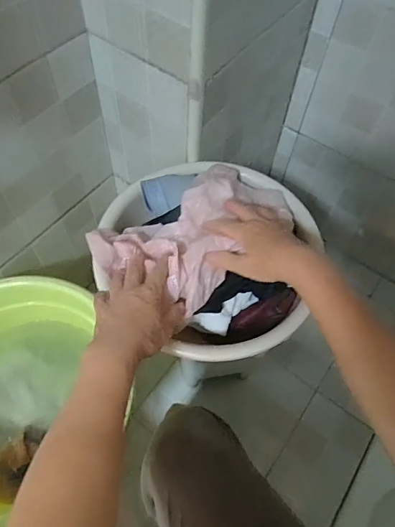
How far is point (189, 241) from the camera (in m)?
0.52
